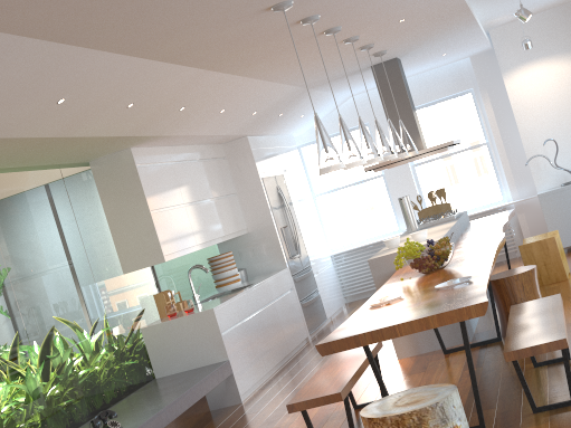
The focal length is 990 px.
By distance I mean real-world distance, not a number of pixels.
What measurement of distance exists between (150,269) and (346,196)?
4705 millimetres

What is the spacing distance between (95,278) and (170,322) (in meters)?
0.78

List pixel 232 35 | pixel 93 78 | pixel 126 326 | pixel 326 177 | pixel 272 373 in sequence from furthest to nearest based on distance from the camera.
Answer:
pixel 326 177 > pixel 272 373 > pixel 126 326 > pixel 232 35 > pixel 93 78

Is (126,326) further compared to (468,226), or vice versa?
(468,226)

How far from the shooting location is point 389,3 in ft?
22.2

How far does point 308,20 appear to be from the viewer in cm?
630

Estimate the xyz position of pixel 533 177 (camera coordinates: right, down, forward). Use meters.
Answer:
(2.89, -0.43, 11.77)

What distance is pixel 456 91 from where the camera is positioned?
40.8 feet

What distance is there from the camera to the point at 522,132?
463 inches

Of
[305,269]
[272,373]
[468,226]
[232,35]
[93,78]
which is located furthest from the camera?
[305,269]

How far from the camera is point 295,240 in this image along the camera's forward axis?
10886mm

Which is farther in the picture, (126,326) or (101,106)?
(126,326)

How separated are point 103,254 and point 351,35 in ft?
8.60

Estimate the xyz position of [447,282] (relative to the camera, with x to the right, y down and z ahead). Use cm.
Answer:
(94, 40, 579)

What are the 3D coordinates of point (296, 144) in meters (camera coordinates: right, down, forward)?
(0.14, -0.90, 12.98)

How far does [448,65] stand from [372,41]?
171 inches

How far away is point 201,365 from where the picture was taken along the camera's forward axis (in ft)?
26.6

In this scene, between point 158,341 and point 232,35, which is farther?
point 158,341

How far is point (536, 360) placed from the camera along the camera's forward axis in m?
6.48

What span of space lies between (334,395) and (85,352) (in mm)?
2572

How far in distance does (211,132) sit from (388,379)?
3035mm

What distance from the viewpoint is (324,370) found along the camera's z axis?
613cm

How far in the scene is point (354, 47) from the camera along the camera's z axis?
27.3 feet
